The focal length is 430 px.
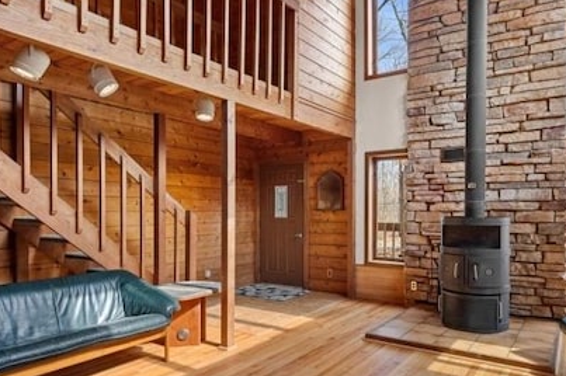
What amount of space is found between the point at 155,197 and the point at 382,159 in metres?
2.97

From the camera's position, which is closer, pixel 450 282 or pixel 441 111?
pixel 450 282

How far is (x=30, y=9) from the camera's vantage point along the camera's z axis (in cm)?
259

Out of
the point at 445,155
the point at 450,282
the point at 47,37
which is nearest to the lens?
the point at 47,37

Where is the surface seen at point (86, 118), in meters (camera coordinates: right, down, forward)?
(-1.84, -0.64, 4.36)

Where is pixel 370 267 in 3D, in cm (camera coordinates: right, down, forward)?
(120, 109, 572)

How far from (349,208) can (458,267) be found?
2110mm

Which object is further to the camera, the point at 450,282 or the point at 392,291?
the point at 392,291

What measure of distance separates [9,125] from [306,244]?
3847mm

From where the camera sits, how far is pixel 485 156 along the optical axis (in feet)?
13.8

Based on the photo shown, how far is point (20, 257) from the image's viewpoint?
14.8 ft

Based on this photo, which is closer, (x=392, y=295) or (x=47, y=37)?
(x=47, y=37)

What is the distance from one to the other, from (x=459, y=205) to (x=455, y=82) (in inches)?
58.6

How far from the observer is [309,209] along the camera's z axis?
647 cm

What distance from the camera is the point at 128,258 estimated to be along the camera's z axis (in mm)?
4337

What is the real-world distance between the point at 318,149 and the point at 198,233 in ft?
6.93

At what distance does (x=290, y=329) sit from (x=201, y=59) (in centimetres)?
269

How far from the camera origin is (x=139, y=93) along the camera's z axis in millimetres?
4221

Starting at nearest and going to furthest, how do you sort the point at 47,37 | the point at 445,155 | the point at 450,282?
1. the point at 47,37
2. the point at 450,282
3. the point at 445,155

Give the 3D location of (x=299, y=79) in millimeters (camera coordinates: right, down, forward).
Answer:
(210, -1198, 4876)

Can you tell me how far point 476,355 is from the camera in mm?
3333

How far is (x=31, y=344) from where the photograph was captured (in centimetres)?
273

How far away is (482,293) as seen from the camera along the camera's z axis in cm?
391
